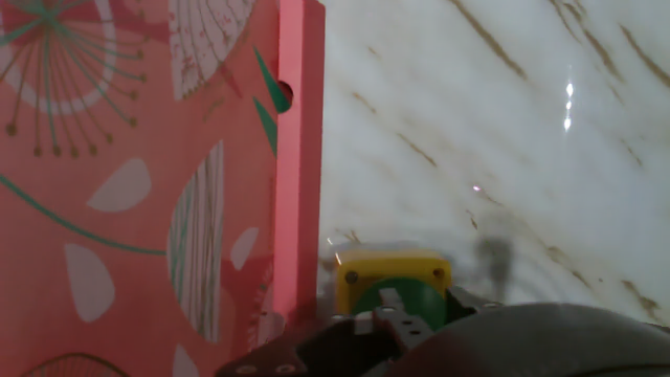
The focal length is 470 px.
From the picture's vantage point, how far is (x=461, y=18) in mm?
348

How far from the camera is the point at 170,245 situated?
0.21 metres

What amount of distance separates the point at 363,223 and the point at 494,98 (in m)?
0.14

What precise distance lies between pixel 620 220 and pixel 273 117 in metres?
0.28

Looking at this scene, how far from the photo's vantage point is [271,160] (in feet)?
1.00

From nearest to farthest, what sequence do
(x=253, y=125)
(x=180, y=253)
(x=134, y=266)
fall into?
1. (x=134, y=266)
2. (x=180, y=253)
3. (x=253, y=125)

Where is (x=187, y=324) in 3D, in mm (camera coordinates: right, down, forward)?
(-74, 64, 229)

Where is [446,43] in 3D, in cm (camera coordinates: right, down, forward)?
(7.7, -10.8, 34.7)

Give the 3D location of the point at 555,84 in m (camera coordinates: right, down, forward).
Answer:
(0.161, -0.080, 0.358)

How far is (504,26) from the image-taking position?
0.35 metres

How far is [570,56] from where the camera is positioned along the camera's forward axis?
35.8 centimetres

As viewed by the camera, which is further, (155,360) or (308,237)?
(308,237)

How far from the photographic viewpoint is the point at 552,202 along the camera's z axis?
363 mm

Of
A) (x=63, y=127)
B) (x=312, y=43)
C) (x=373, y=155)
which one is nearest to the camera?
(x=63, y=127)

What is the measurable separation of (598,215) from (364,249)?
18.4cm

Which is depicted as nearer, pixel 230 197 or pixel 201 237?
pixel 201 237

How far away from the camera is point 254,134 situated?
283 millimetres

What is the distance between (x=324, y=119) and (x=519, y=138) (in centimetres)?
14.8

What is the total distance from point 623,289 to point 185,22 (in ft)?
1.20

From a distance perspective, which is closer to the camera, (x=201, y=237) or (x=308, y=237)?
(x=201, y=237)

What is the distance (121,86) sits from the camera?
7.19 inches

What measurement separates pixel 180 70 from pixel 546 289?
30.6 cm

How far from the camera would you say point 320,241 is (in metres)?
0.35
